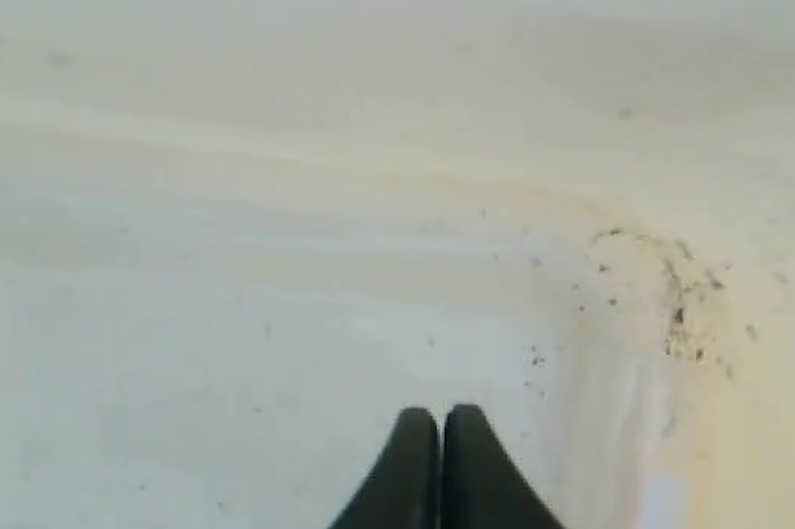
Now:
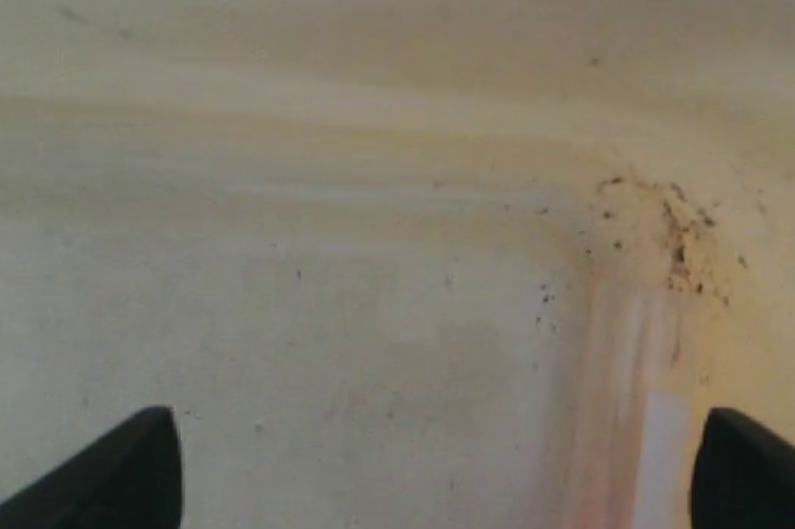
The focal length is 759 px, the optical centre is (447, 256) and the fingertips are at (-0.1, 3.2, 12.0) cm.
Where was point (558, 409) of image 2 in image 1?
[546, 484]
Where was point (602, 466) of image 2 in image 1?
out of view
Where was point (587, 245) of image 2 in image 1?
[580, 301]
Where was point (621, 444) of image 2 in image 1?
[612, 525]
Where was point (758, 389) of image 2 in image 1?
[761, 470]
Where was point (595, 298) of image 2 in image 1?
[587, 361]
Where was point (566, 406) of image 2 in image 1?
[555, 479]
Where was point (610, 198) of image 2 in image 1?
[607, 250]
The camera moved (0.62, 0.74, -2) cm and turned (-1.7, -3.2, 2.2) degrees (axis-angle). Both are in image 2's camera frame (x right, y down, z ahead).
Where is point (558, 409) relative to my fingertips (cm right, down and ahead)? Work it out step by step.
Match in image 1: (546, 484)
Lens distortion: small
Corrected for the turn = (546, 484) rotated by (1.7, 3.2, -2.2) degrees = (597, 457)
Shift in y = 457 - 409 = 48 px
Pixels from centre = 457 - 256 = 201 px
Depth = (focal length × move down - pixels from centre × move ahead) / shift = (759 × 0.74 - 201 × (-2)) / 48 = (561.66 - (-402)) / 48 = 963.66 / 48 = 20.1 cm
Right of the camera = (x - centre x) × depth / focal length = (558 - 447) × 20.1 / 759 = 2.9 cm
Down from the camera = (y - centre y) × depth / focal length = (409 - 256) × 20.1 / 759 = 4.1 cm
Offset = (right, down, depth) - fingertips = (2.9, 4.1, 20.1) - (-0.1, 3.2, 12.0) = (3.0, 0.9, 8.1) cm
Between the fingers? no
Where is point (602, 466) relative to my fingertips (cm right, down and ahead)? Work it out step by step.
Match in image 1: out of view, so can't triangulate
Depth by eye ≈ 20.5 cm
Right of the camera = (x - centre x) × depth / focal length = (602 - 447) × 20.5 / 759 = 4.2 cm
Down from the camera = (y - centre y) × depth / focal length = (466 - 256) × 20.5 / 759 = 5.7 cm
Offset = (right, down, depth) - fingertips = (4.2, 5.7, 20.5) - (-0.1, 3.2, 12.0) = (4.3, 2.5, 8.5) cm
Between the fingers? no
